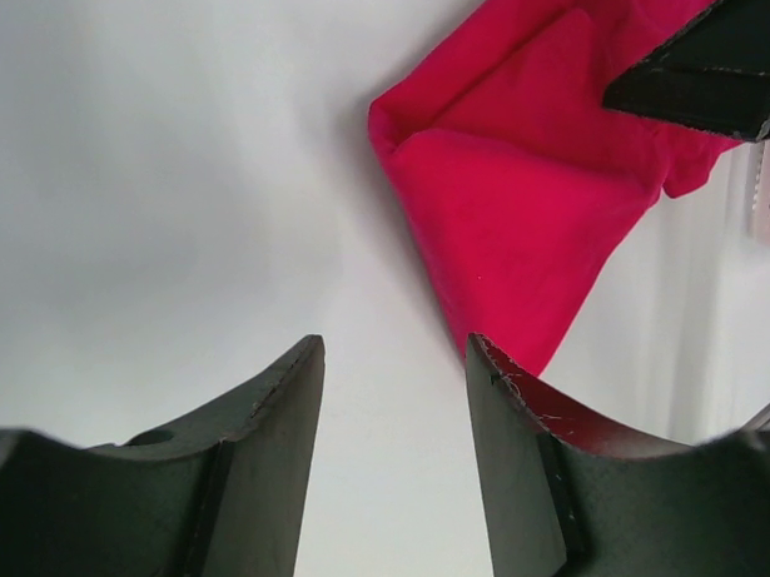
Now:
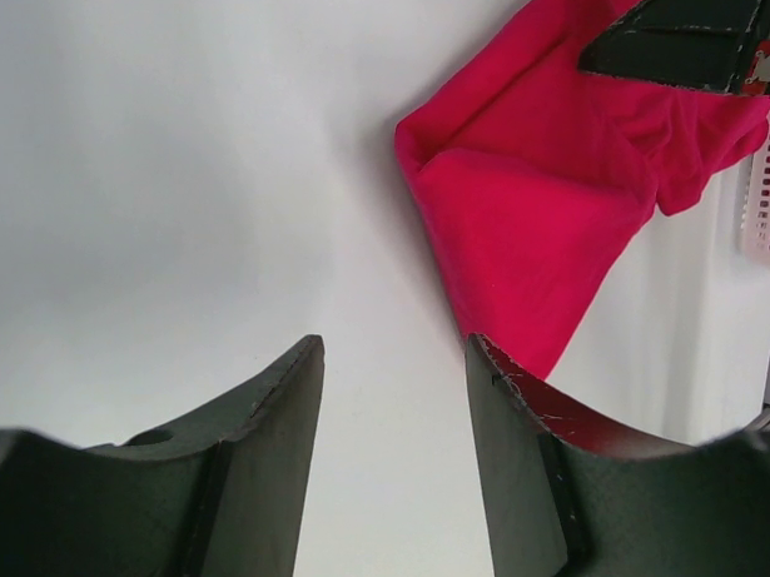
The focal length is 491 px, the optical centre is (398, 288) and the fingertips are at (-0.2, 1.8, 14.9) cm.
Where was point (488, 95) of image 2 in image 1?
[475, 71]
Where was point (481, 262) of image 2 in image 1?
[466, 253]
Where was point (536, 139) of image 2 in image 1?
[529, 120]
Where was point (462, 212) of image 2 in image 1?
[444, 199]
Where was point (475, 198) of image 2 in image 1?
[457, 183]
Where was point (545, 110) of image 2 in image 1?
[540, 89]
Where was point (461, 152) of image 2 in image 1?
[443, 133]
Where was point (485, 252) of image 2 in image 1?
[471, 242]
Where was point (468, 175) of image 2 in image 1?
[450, 159]
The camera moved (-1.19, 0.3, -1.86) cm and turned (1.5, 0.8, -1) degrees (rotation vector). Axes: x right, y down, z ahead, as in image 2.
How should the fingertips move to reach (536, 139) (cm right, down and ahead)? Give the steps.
Same point in image 1: (529, 120)
Lens distortion: small
Without the rotation = (529, 120) rotated by (-1.5, -0.8, 1) degrees = (523, 137)
Disparity in x = 523 − 536 = -13 px
Pixels from centre = 523 − 398 = 125 px
Depth = (focal length × move right − pixels from centre × move ahead) / disparity = (491 × (-1.19) − 125 × (-1.86)) / (-13) = (-584.29 − (-232.5)) / (-13) = -351.79 / (-13) = 27.1 cm
Right of the camera = (x − centre x) × depth / focal length = (536 − 398) × 27.1 / 491 = 7.6 cm
Down from the camera = (y − centre y) × depth / focal length = (139 − 288) × 27.1 / 491 = -8.2 cm
Offset = (right, down, depth) − fingertips = (7.6, -8.2, 27.1) − (-0.2, 1.8, 14.9) = (7.8, -10.0, 12.2) cm
Would closing now pinch that exact spot? no
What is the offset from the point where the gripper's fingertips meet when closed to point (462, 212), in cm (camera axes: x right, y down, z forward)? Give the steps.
Same point in image 1: (444, 199)
Lens distortion: small
Without the rotation = (444, 199) rotated by (-1.5, -0.8, 1) degrees = (438, 213)
Disparity in x = 438 − 462 = -24 px
Pixels from centre = 438 − 398 = 40 px
Depth = (focal length × move right − pixels from centre × move ahead) / disparity = (491 × (-1.19) − 40 × (-1.86)) / (-24) = (-584.29 − (-74.4)) / (-24) = -509.89 / (-24) = 21.2 cm
Right of the camera = (x − centre x) × depth / focal length = (462 − 398) × 21.2 / 491 = 2.8 cm
Down from the camera = (y − centre y) × depth / focal length = (212 − 288) × 21.2 / 491 = -3.3 cm
Offset = (right, down, depth) − fingertips = (2.8, -3.3, 21.2) − (-0.2, 1.8, 14.9) = (3.0, -5.1, 6.3) cm
Would closing now pinch that exact spot? no
